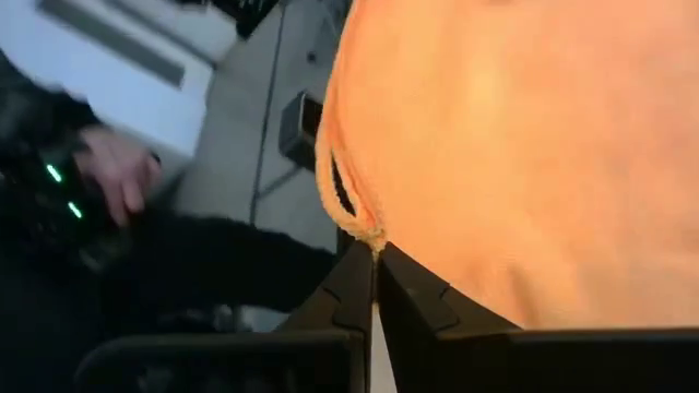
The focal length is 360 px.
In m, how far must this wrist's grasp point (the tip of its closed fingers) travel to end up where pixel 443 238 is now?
0.058

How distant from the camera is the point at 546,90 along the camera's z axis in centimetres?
16.8

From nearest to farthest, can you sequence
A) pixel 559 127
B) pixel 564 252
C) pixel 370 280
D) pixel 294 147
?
pixel 370 280 → pixel 564 252 → pixel 559 127 → pixel 294 147

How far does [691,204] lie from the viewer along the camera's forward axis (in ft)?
0.387

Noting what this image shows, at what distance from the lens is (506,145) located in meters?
0.166

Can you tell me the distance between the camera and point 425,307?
0.067 metres

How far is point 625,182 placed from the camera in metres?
0.133

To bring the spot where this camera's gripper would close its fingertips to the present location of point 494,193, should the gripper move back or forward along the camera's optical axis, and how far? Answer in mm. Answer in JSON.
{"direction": "forward", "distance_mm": 49}

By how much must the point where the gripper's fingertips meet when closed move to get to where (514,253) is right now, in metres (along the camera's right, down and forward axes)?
(0.057, 0.005, 0.033)

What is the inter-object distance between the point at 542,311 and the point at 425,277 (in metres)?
0.078

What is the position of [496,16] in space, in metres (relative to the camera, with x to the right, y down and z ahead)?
(0.083, -0.101, 0.197)

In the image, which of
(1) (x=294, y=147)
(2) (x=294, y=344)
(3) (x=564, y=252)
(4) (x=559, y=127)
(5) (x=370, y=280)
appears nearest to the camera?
(2) (x=294, y=344)

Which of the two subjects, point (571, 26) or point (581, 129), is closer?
point (581, 129)

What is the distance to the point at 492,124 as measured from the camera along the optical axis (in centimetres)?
17.3

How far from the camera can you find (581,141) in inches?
5.87

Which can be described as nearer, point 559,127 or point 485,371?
point 485,371

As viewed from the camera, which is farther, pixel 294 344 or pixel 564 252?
pixel 564 252

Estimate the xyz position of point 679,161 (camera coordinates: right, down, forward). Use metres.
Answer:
(0.118, -0.013, 0.125)

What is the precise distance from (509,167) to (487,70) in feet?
0.194

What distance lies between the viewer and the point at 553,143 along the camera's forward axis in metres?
0.155

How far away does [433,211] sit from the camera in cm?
16.4

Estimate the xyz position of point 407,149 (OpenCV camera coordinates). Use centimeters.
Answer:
(3.0, -2.4, 17.7)

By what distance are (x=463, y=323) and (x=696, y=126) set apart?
0.133m

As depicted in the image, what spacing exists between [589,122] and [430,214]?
0.254 feet

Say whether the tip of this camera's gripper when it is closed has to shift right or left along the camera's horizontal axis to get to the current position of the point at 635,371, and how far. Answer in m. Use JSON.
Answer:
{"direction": "right", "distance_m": 0.018}
